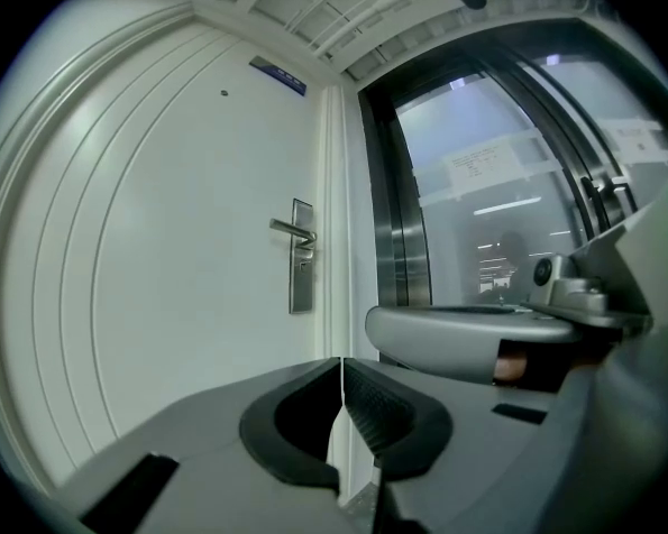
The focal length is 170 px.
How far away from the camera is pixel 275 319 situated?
0.392 m

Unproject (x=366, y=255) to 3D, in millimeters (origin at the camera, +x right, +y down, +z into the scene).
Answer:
(129, -48, 665)

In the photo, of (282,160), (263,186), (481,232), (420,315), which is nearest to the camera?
(420,315)

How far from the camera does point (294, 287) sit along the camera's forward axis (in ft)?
1.436

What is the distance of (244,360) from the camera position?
316 mm

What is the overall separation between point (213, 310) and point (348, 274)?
37.4 centimetres

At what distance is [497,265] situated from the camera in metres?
0.483

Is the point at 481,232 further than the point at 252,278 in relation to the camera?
Yes

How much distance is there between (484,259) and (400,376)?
0.710 metres

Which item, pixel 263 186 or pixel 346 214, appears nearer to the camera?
pixel 263 186

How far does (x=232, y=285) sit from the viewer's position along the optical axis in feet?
1.099

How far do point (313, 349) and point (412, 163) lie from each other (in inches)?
38.95

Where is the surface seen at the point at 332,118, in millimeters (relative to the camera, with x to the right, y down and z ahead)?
(-11, -693, 649)

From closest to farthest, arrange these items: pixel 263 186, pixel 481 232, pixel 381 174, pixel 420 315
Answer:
pixel 420 315
pixel 263 186
pixel 481 232
pixel 381 174

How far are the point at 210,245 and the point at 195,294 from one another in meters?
0.105

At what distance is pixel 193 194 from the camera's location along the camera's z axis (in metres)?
0.294

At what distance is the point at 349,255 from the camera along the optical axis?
0.542 metres

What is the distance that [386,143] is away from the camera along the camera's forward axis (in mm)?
885

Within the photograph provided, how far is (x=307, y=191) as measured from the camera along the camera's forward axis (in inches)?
20.88

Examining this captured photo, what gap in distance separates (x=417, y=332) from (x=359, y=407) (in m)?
0.061

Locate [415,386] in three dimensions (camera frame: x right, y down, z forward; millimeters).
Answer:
(37, 54, 62)

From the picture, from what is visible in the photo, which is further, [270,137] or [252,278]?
[270,137]

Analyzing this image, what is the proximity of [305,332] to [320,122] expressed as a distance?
86.4cm
